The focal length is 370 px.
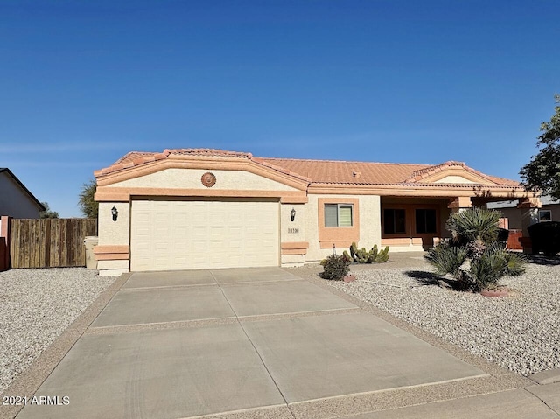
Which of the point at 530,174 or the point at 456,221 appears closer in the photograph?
the point at 456,221

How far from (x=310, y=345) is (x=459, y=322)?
10.2ft

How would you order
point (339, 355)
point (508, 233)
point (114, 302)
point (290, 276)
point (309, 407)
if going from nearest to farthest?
point (309, 407), point (339, 355), point (114, 302), point (290, 276), point (508, 233)

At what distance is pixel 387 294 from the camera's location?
9320 mm

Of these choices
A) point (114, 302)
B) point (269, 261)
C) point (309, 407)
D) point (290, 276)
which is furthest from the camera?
point (269, 261)

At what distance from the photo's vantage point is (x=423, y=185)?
18.1 meters

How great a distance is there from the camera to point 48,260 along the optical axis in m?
14.9

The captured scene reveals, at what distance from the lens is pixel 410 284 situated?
416 inches

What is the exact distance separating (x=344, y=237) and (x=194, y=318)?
10.2 metres

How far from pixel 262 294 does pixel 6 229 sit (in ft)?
36.5

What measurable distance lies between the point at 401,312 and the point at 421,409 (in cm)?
394

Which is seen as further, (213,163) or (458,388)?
(213,163)

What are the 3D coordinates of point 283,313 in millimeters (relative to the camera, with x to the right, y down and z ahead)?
(79, 2092, 7523)

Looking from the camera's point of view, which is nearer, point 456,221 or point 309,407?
point 309,407

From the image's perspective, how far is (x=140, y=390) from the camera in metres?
4.20

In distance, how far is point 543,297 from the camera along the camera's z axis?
29.3 ft

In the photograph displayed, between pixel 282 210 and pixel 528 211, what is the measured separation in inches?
549

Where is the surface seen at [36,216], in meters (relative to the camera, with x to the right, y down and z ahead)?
(-16.43, 0.47, 25.25)

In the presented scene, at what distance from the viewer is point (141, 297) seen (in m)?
9.06

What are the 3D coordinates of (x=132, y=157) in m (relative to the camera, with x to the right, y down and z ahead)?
(-7.30, -2.60, 18.53)

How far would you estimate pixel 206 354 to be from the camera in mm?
5273

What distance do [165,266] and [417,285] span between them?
27.9ft

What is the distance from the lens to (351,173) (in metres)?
20.7
